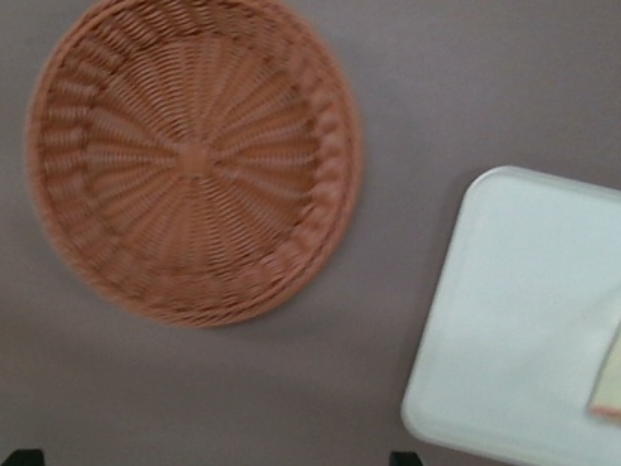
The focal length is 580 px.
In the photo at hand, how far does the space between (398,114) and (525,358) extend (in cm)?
25.6

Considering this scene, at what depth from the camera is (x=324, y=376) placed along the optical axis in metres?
0.566

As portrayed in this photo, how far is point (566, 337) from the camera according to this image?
55.0cm

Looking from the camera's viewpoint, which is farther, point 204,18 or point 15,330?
point 15,330

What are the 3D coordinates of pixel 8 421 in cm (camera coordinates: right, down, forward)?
(-32.5, 20.3, 58.8)

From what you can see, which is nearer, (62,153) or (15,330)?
(62,153)

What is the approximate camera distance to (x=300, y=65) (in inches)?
19.62

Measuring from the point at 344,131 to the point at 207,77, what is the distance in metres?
0.139

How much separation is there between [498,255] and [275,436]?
0.917 ft

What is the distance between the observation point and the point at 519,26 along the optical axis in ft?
1.716

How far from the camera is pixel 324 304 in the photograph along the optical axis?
1.830 feet

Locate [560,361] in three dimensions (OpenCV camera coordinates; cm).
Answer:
(23.2, 12.1, 55.3)

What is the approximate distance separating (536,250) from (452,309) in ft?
0.298

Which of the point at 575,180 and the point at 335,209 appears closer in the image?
the point at 335,209

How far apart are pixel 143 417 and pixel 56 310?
0.142 metres

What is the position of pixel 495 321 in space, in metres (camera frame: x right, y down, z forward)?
(0.171, 0.083, 0.551)

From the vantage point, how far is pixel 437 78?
0.530 m

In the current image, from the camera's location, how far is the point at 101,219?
0.541 m

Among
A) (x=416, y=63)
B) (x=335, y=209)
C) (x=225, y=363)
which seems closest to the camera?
(x=335, y=209)

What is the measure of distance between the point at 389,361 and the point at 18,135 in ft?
1.384

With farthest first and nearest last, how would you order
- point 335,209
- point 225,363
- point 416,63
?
point 225,363 → point 416,63 → point 335,209

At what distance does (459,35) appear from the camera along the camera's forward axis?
0.525m

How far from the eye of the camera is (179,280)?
539 millimetres
